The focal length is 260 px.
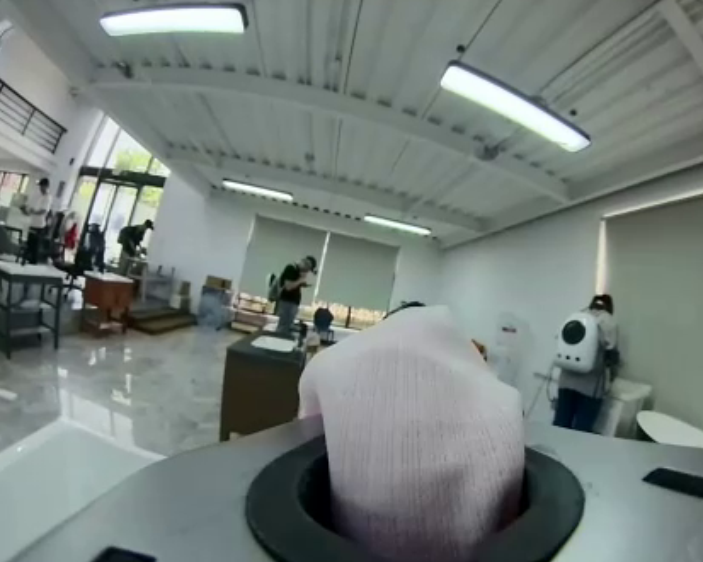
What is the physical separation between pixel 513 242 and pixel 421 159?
2.043 metres

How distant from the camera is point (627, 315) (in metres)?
1.649

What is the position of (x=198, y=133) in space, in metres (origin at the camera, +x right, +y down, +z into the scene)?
(-2.183, -1.982, 3.153)

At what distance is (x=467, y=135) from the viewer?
2.096 m

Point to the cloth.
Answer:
(419, 438)

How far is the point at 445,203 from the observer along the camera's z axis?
383.3cm

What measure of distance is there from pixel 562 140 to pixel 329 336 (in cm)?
513.8

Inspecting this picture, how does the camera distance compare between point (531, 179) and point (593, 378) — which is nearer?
point (593, 378)

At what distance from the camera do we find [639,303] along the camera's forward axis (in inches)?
60.50

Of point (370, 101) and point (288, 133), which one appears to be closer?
point (370, 101)

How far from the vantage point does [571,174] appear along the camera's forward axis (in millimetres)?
2061

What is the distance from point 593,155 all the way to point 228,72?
348.7 cm

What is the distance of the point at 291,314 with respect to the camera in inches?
146.57

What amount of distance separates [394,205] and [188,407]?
12.170 ft

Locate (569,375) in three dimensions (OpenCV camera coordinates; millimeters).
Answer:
(1541, 711, 1398)

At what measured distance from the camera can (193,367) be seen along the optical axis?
294.1cm

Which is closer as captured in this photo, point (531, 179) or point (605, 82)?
point (605, 82)

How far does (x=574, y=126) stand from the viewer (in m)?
1.183
